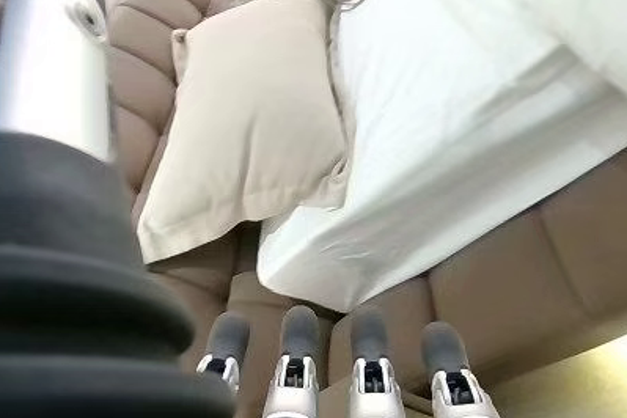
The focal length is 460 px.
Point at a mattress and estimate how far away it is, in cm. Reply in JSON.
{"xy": [473, 113], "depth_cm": 55.3}
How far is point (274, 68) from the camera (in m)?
0.822
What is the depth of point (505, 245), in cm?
63.1
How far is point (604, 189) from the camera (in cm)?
54.3
